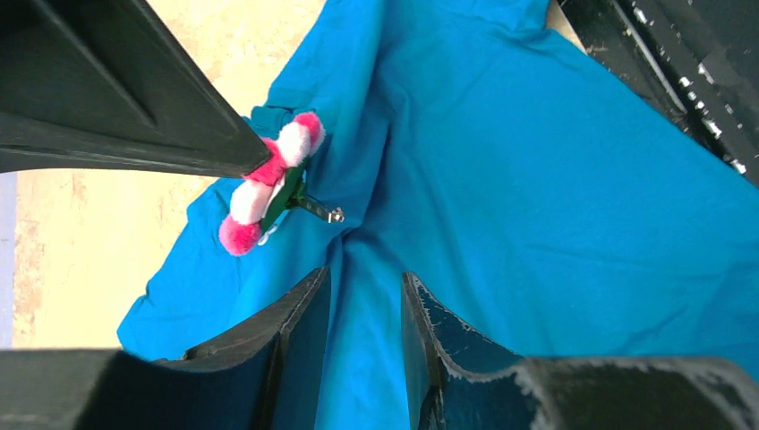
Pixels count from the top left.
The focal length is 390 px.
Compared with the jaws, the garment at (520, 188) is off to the right.
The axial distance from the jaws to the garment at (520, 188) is 7 centimetres.
